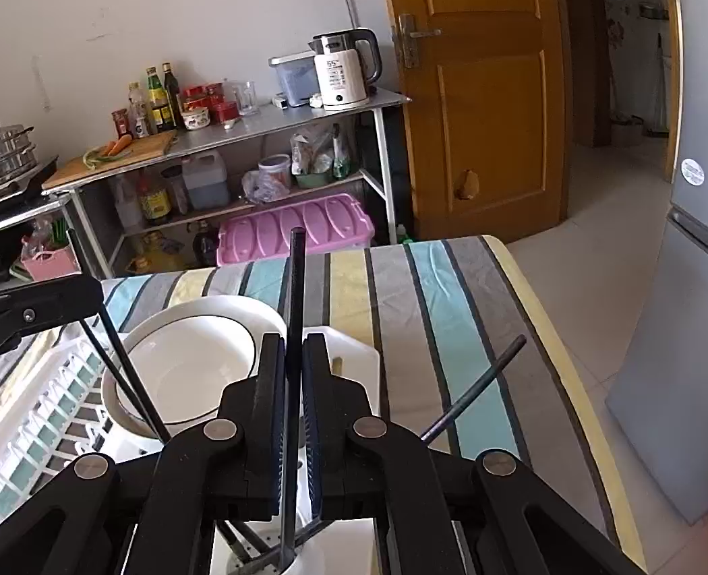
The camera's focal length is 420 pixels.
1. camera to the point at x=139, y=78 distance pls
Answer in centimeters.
approx. 129 cm
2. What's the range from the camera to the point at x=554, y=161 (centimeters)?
approx. 162 cm
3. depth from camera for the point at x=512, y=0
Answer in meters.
approx. 1.19 m
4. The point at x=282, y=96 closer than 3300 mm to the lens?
yes
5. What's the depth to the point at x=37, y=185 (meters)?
approx. 1.05 m
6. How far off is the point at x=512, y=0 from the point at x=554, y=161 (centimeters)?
approx. 71 cm
